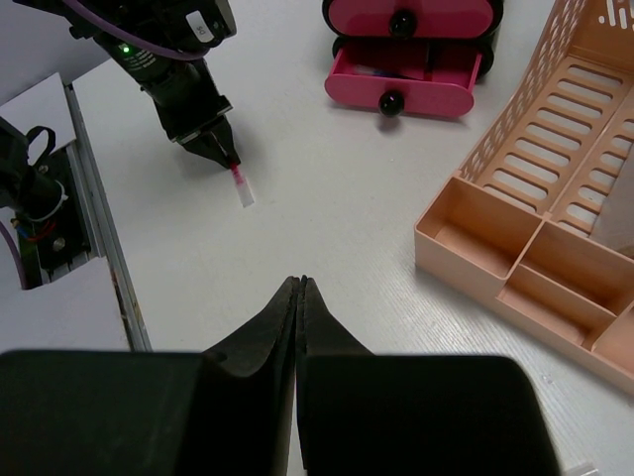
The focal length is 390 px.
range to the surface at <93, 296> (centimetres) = 48
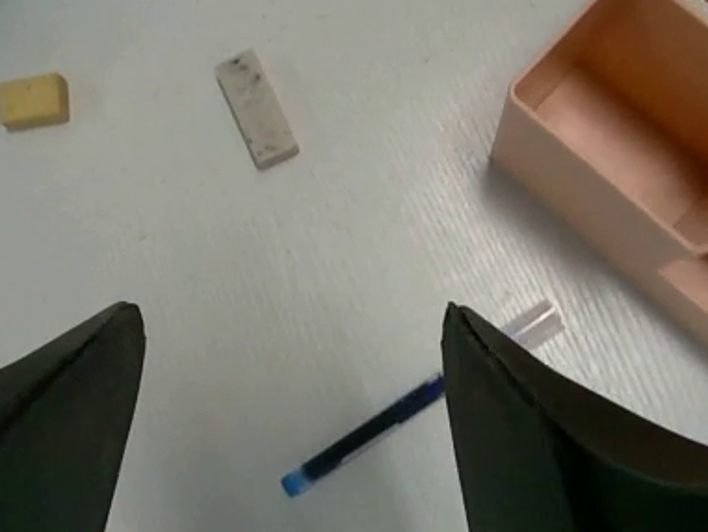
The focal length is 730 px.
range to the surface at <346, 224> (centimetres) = 34
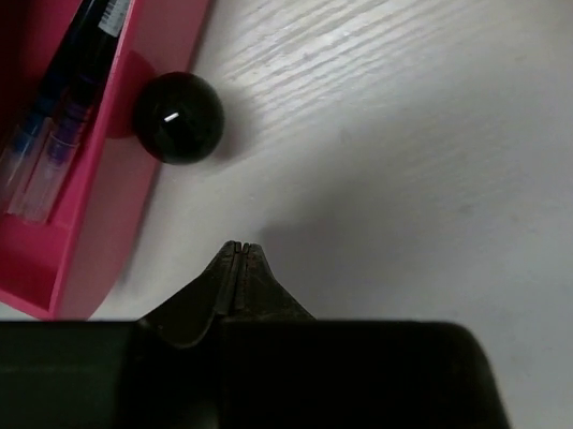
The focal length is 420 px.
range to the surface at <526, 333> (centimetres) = 18
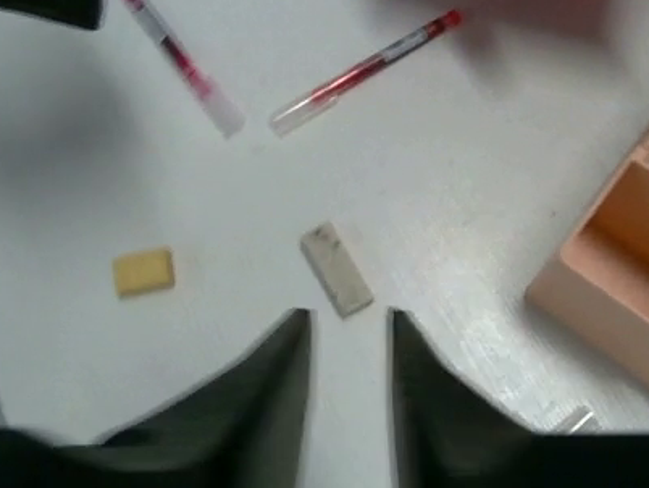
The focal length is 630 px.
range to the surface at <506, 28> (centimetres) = 41
